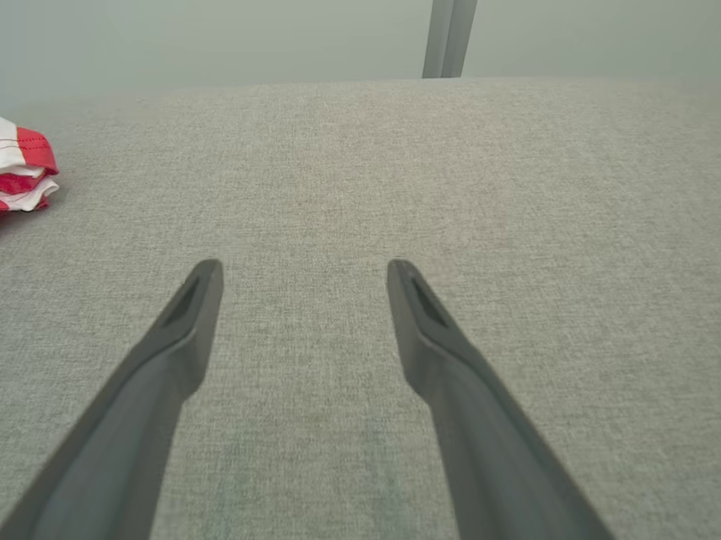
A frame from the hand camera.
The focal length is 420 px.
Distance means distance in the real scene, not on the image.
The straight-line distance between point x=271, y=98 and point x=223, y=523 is 0.296 m.
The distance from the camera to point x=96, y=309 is 0.167 m.
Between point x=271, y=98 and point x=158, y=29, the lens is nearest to point x=271, y=98.
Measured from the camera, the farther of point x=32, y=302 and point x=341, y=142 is point x=341, y=142.
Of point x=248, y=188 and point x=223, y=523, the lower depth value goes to point x=223, y=523.
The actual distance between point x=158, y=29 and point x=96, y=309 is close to 0.545 m.
